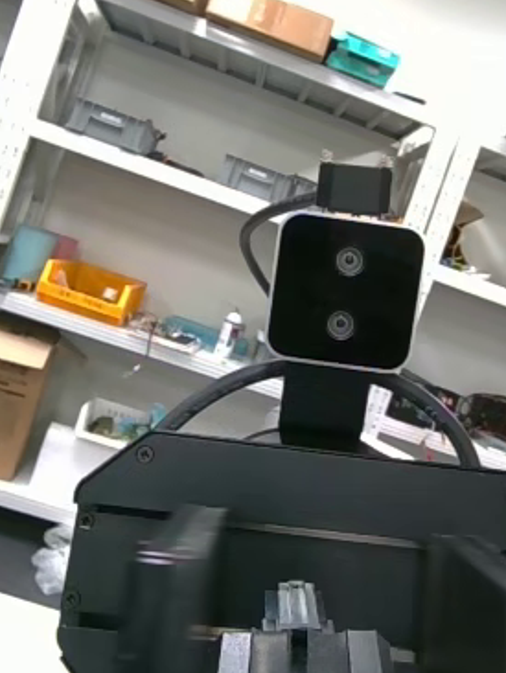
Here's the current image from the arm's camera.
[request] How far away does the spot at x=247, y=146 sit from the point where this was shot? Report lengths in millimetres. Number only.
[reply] 2861
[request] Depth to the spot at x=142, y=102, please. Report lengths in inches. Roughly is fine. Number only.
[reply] 112
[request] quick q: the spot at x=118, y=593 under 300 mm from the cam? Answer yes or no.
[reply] yes
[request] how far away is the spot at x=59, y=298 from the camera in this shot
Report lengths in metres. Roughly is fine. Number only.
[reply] 2.45
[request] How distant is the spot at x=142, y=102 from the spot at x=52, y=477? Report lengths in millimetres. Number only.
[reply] 1453
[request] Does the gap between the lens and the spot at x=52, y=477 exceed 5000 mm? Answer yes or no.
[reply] no
